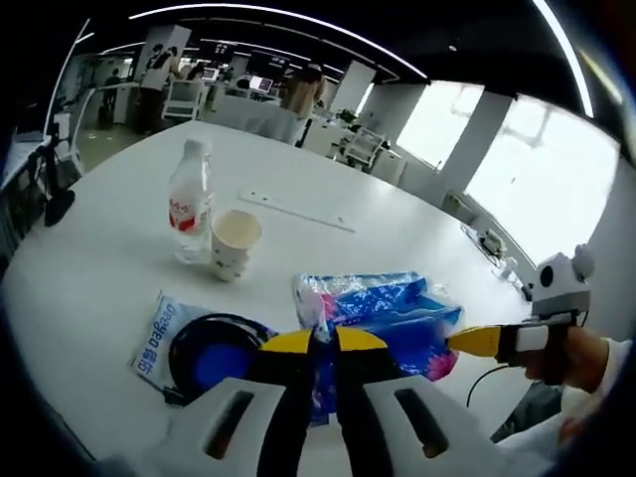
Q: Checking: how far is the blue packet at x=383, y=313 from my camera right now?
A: 14.0 cm
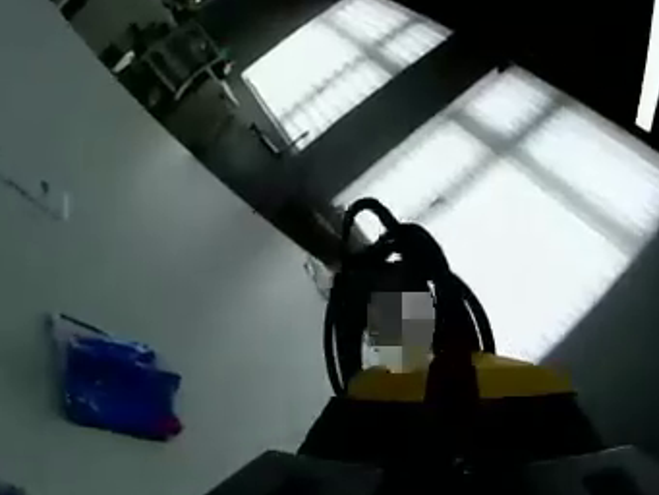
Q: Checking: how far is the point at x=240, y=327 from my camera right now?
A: 67.7 cm
